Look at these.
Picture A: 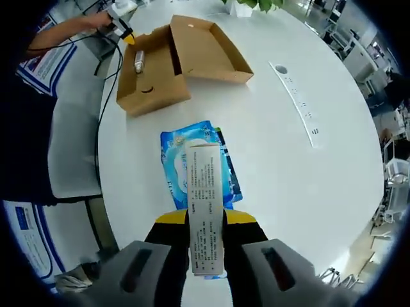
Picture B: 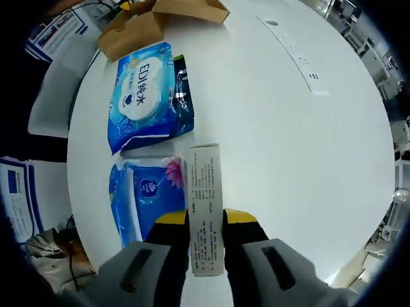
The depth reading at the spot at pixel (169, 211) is 11.6 centimeters.
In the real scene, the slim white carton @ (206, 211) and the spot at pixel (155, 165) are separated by 7.0 centimeters, point to point.
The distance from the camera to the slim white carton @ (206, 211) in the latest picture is 9.4 centimeters.
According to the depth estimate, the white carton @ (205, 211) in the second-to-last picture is 9.4 centimeters from the camera.
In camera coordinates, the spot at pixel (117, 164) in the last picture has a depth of 15.0 centimeters.
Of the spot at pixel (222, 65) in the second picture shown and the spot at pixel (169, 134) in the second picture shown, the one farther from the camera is the spot at pixel (222, 65) in the second picture shown.
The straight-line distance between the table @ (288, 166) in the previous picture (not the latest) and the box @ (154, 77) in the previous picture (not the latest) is 42.6 centimeters.
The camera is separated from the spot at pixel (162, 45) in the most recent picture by 16.5 centimeters.
